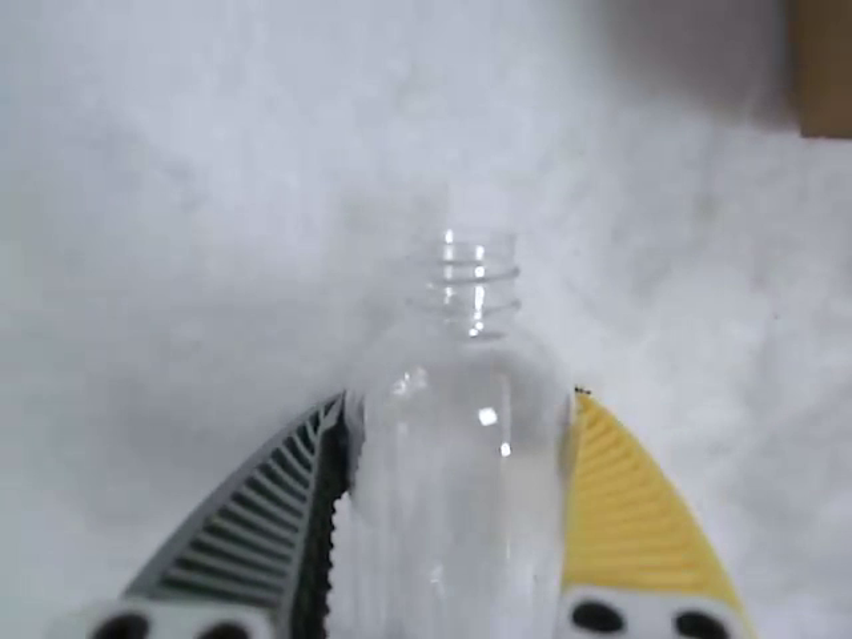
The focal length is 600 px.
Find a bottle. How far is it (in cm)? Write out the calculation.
Position in the image: (459, 398)
Edge pixels: (350, 434), (565, 434)
Apparent span = 565 − 350 = 215 px
Real span ≈ 4.9 cm
Distance from the camera = focal length × real span ÷ apparent span = 600 × 4.9 ÷ 215 = 13.7 cm
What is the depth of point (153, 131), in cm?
12.0
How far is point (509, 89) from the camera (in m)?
0.115
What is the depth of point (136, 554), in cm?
15.1
